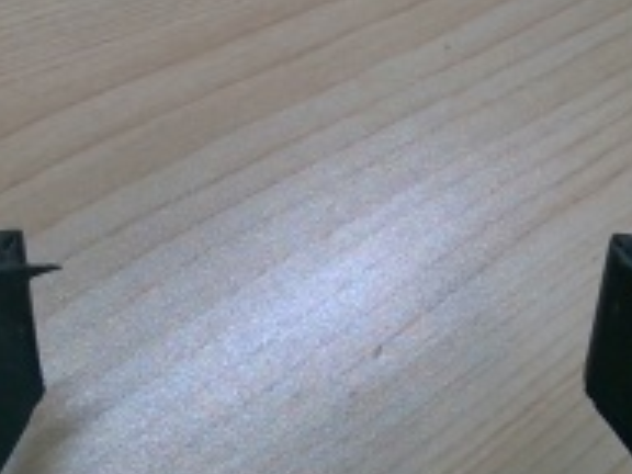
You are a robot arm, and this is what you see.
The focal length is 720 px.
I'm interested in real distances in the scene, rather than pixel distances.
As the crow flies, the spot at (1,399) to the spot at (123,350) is 4 cm.
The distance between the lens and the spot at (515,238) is 15 cm.
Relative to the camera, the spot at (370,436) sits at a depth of 12 cm.
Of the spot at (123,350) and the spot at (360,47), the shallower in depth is the spot at (123,350).
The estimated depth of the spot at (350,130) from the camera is 16 cm.
